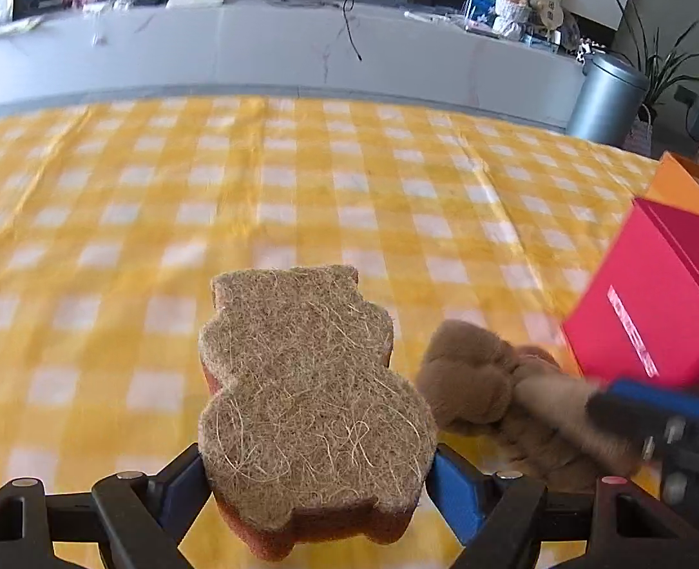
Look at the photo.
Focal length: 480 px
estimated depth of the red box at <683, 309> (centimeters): 21.3
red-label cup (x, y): Not found
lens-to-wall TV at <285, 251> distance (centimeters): Wall TV not found
